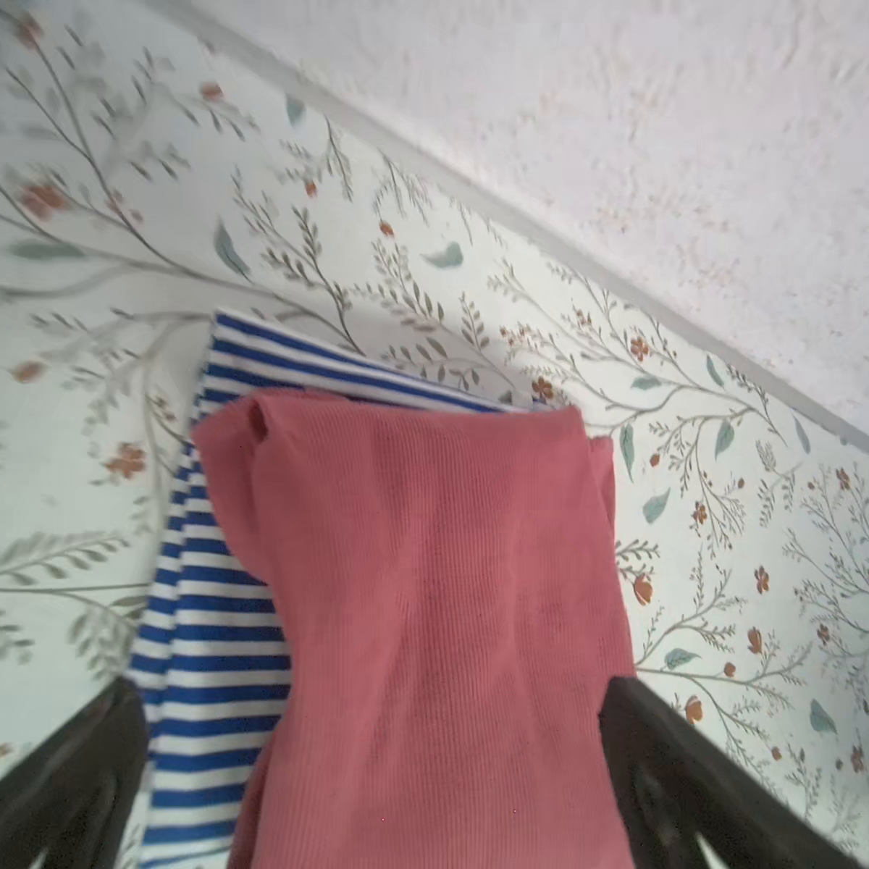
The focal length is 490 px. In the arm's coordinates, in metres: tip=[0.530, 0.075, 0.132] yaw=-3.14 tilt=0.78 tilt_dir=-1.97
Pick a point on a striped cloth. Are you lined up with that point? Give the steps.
Striped cloth: pixel (208, 668)
Where the gripper would land if it went straight down: (318, 662)
Gap right in the image ≈ -0.027 m
Gap up in the image ≈ -0.009 m
Image right, in the arm's axes = (cos(yaw), sin(yaw)) = (cos(-3.14), sin(-3.14)) = (-1.000, -0.002)
Image up, in the arm's axes = (-sin(yaw), cos(yaw)) = (0.002, -1.000)
Move = gap right · image right + gap up · image up = -0.027 · (-1.000, -0.002) + (-0.009) · (0.002, -1.000) = (0.027, 0.009) m
New position = tip + move = (0.530, 0.075) + (0.027, 0.009) = (0.557, 0.084) m
Length of the move = √(0.027² + 0.009²) = 0.028 m
Lined up (within 0.02 m)? 0.028 ≥ 0.02, so no
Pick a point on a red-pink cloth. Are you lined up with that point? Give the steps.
Red-pink cloth: pixel (420, 529)
Where the gripper would land if it went straight down: (318, 662)
Gap right in the image ≈ 0.036 m
Gap up in the image ≈ 0.036 m
Image right, in the arm's axes = (cos(yaw), sin(yaw)) = (cos(-3.14), sin(-3.14)) = (-1.000, -0.002)
Image up, in the arm's axes = (-sin(yaw), cos(yaw)) = (0.002, -1.000)
Move = gap right · image right + gap up · image up = 0.036 · (-1.000, -0.002) + 0.036 · (0.002, -1.000) = (-0.036, -0.036) m
New position = tip + move = (0.530, 0.075) + (-0.036, -0.036) = (0.494, 0.039) m
Length of the move = √((-0.036)² + (-0.036)²) = 0.051 m
Lined up (within 0.02 m)? 0.051 ≥ 0.02, so no
